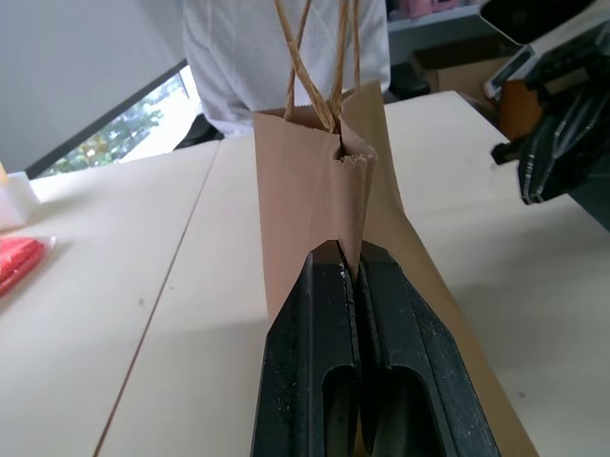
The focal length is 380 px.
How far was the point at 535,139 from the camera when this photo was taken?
171 millimetres

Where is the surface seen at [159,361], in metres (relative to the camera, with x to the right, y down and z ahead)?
(-0.108, 0.099, 0.281)

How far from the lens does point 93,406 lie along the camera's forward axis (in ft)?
0.858

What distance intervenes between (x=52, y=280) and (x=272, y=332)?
43.0 cm

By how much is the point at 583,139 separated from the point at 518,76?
0.244 feet

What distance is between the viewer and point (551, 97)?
0.648 ft

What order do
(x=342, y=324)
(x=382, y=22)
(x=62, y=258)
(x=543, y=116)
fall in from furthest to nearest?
1. (x=382, y=22)
2. (x=62, y=258)
3. (x=543, y=116)
4. (x=342, y=324)

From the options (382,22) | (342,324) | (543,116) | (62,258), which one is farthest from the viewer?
(382,22)

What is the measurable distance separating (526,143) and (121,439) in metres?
0.287

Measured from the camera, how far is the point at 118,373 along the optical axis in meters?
0.279

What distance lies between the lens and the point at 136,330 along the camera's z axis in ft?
1.021

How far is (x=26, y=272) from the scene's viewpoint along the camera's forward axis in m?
0.421

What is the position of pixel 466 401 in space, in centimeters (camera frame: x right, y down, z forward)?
(2.5, 2.6, 5.7)

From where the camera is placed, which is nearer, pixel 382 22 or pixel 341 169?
pixel 341 169

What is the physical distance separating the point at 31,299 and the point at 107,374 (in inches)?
6.76

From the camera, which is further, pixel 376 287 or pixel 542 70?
pixel 542 70

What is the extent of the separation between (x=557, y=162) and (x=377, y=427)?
0.489ft

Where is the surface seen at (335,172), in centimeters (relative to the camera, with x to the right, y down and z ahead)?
(0.7, -1.2, 7.9)

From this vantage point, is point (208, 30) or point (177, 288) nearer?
point (177, 288)

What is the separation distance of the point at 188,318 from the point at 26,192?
1.341ft

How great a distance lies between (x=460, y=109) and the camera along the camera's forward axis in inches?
21.75

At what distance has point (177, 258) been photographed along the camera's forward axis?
15.22 inches

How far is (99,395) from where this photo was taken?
0.267 m
